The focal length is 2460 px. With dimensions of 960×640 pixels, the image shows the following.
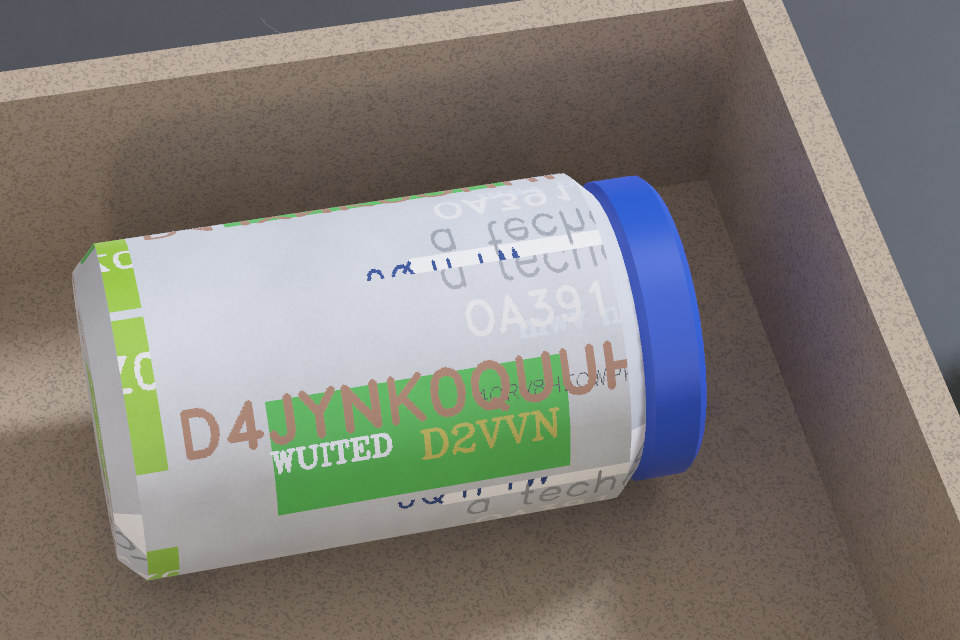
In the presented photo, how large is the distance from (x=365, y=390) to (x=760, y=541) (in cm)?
12.3

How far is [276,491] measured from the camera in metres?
0.557

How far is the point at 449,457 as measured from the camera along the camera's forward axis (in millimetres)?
563

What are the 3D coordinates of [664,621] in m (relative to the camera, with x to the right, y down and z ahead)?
(0.045, 0.074, 0.604)

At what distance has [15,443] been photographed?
625mm

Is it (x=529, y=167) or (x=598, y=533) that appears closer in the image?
(x=598, y=533)

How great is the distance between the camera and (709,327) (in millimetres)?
659

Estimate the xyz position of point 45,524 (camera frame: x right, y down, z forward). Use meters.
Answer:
(-0.108, 0.051, 0.611)

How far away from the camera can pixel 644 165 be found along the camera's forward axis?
26.70 inches

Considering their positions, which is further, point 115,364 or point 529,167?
point 529,167

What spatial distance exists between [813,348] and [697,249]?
0.065m

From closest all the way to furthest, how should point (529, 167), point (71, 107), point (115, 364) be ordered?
point (115, 364)
point (71, 107)
point (529, 167)

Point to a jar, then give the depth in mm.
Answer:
(387, 368), 555 mm

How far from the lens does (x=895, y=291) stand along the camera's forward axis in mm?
578

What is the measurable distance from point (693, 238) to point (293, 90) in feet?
0.411

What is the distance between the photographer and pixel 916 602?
57.5 centimetres

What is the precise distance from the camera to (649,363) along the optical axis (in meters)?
0.571

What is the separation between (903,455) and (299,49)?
18.0 centimetres
